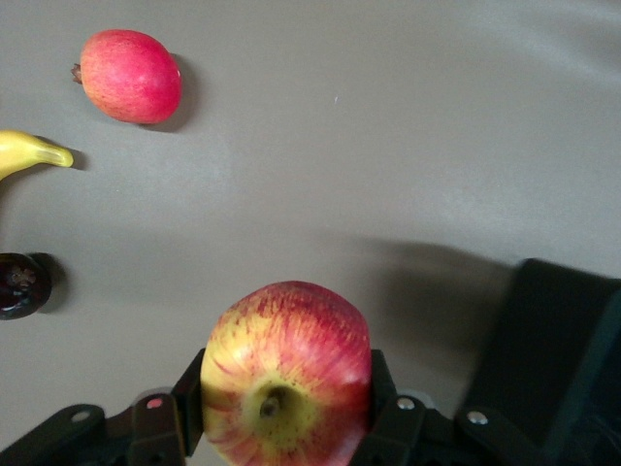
the apple @ (286, 373) depth value = 5 in
the spot at (539, 308) depth value = 13 in
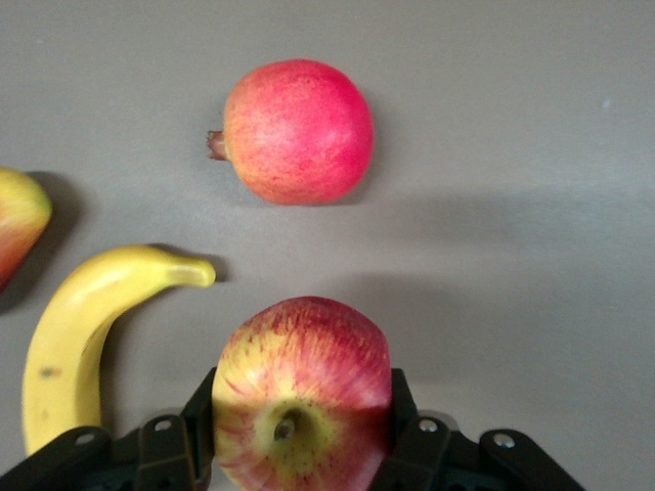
the apple @ (303, 394) depth value = 5 in
the banana @ (82, 344) depth value = 9 in
